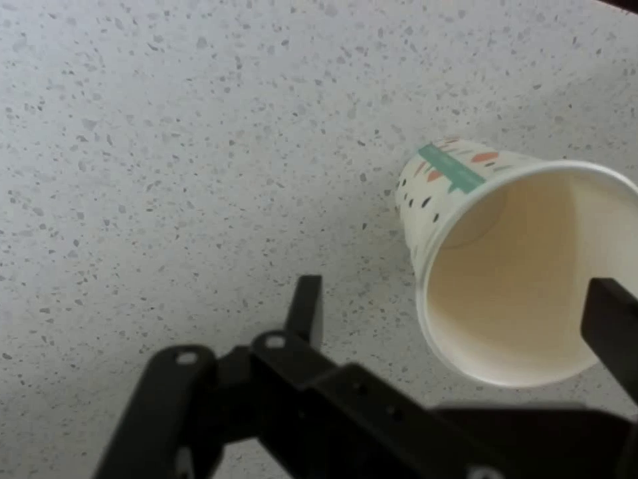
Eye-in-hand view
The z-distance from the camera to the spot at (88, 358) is 29.2 cm.
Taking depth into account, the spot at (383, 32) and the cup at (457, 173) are 9.2 cm apart.
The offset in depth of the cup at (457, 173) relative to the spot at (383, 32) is -5.0 cm.
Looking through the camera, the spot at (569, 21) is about 23.4 cm away.
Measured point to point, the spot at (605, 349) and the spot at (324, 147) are 16.1 cm apart.
